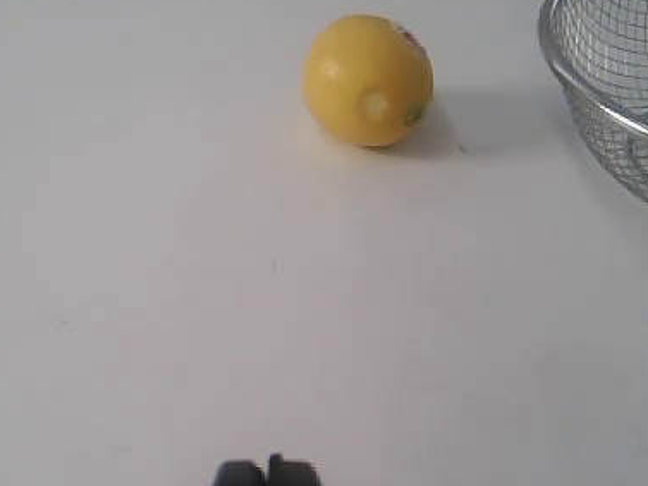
[request] How wide should I open the fingers to get around the lemon? Give it in metres.
[reply] 0.057
[request] Let me know the depth of the lemon. Give it in metres.
[reply] 0.362
